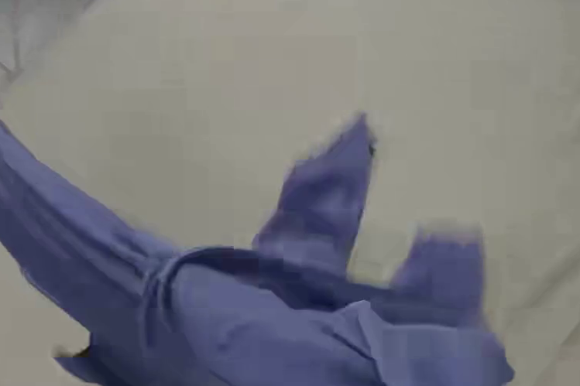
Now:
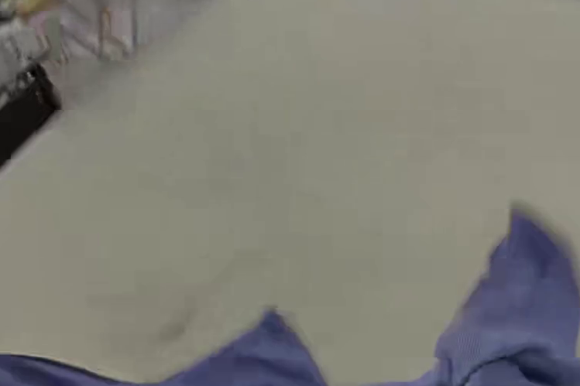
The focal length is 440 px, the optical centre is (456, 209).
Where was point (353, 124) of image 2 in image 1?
[219, 114]
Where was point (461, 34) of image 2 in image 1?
[315, 23]
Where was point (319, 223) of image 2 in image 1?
[195, 200]
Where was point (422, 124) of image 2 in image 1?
[279, 105]
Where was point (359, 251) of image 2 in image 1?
[230, 218]
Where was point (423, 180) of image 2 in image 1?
[281, 152]
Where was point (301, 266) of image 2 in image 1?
[183, 238]
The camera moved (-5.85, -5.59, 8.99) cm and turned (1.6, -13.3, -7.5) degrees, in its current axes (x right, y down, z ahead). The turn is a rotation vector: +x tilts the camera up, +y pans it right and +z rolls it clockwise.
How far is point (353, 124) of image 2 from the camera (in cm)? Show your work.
In image 1: (219, 114)
Lens distortion: too large to triangulate
Depth: about 70.3 cm
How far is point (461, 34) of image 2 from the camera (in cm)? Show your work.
In image 1: (315, 23)
Lens distortion: too large to triangulate
Depth: about 91.5 cm
